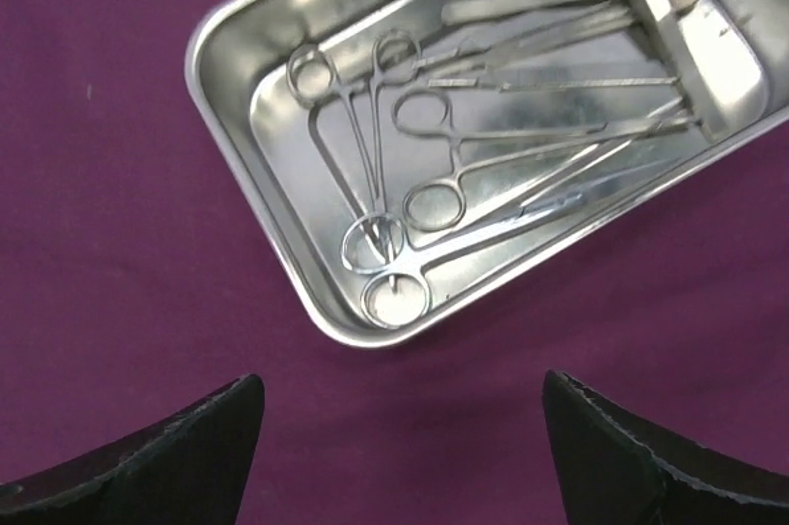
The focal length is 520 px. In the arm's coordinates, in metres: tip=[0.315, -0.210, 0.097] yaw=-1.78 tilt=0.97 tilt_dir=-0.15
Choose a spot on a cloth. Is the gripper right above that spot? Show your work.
Cloth: pixel (404, 491)
Going straight down, the gripper lands at: (427, 375)
Error right in the picture ≈ -0.010 m
Error up in the picture ≈ -0.051 m
Picture right, in the arm's axes = (cos(yaw), sin(yaw)) = (cos(-1.78), sin(-1.78)) = (-0.208, -0.978)
Picture up, in the arm's axes = (-sin(yaw), cos(yaw)) = (0.978, -0.208)
Move = error right × picture right + error up × picture up = -0.010 × (-0.208, -0.978) + (-0.051) × (0.978, -0.208) = (-0.048, 0.020) m
Target = tip + move = (0.315, -0.210) + (-0.048, 0.020) = (0.267, -0.190) m
Length of the move = √((-0.048)² + 0.020²) = 0.052 m
Lined up (within 0.02 m)? 0.052 ≥ 0.02, so no
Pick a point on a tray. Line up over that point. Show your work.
Tray: pixel (293, 159)
Going straight down, the gripper lands at: (427, 375)
Error right in the picture ≈ -0.065 m
Error up in the picture ≈ 0.102 m
Picture right, in the arm's axes = (cos(yaw), sin(yaw)) = (cos(-1.78), sin(-1.78)) = (-0.208, -0.978)
Picture up, in the arm's axes = (-sin(yaw), cos(yaw)) = (0.978, -0.208)
Move = error right × picture right + error up × picture up = -0.065 × (-0.208, -0.978) + 0.102 × (0.978, -0.208) = (0.113, 0.042) m
Target = tip + move = (0.315, -0.210) + (0.113, 0.042) = (0.428, -0.168) m
Length of the move = √(0.113² + 0.042²) = 0.121 m
Lined up before moving (within 0.02 m)? 0.121 ≥ 0.02, so no
